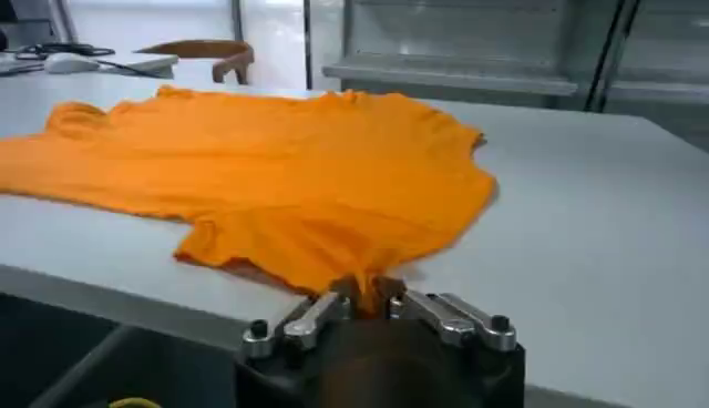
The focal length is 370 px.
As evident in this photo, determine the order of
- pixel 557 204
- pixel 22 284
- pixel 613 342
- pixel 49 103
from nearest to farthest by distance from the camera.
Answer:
1. pixel 613 342
2. pixel 22 284
3. pixel 557 204
4. pixel 49 103

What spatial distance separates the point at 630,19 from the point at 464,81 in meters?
0.48

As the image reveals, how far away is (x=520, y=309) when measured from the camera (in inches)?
8.65

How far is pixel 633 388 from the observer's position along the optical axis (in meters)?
0.17

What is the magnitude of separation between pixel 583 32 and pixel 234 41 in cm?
160.1

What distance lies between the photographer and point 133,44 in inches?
89.70

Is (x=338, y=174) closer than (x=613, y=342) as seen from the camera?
No

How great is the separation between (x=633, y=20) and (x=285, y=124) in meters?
1.10

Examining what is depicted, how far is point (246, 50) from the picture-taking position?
1816 mm

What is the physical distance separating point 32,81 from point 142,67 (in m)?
0.32

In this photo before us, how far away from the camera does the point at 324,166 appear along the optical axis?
39.8 cm

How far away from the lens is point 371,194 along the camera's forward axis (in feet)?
1.13

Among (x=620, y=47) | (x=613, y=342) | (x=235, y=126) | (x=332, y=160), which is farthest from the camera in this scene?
(x=620, y=47)

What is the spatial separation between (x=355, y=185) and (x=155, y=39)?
2457mm

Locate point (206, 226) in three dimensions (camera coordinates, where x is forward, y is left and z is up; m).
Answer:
(0.275, 0.114, -0.012)

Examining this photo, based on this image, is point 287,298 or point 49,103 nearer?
point 287,298

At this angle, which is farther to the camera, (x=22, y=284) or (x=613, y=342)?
(x=22, y=284)

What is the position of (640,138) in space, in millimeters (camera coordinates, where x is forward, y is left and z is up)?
(528, -410, 106)

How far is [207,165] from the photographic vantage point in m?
0.39

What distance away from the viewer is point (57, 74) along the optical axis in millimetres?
846

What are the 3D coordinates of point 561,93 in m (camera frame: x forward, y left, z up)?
(1.242, -0.691, 0.399)

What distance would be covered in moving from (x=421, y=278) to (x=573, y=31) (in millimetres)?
1569

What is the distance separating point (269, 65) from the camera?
2.09 meters
